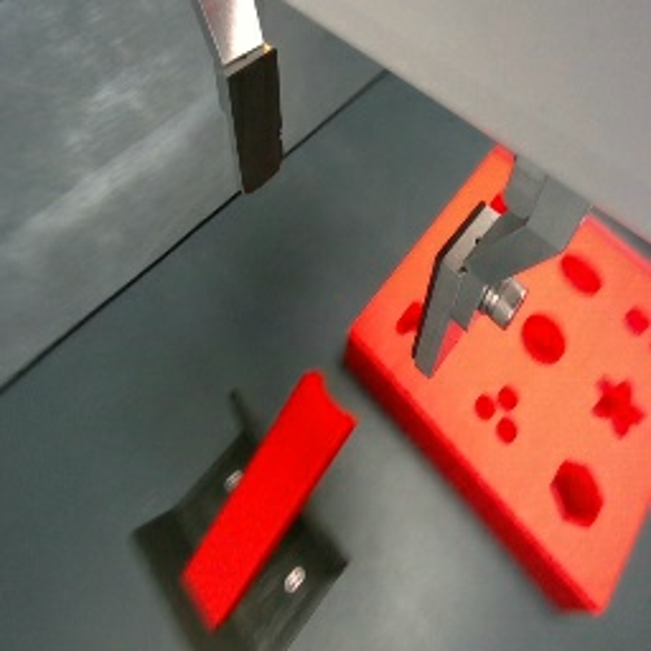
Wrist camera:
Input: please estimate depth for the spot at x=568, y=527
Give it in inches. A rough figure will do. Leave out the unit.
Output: 11
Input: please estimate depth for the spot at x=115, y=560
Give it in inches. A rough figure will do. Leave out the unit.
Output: 12
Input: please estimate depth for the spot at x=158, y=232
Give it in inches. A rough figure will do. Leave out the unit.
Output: 16
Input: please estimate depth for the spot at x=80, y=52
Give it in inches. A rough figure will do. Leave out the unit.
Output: 14
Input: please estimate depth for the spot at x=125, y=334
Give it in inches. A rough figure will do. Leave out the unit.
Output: 15
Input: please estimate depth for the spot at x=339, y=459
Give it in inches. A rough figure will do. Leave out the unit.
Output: 14
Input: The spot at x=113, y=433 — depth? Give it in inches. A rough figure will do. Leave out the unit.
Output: 14
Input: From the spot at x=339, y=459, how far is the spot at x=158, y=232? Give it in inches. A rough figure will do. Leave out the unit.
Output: 10
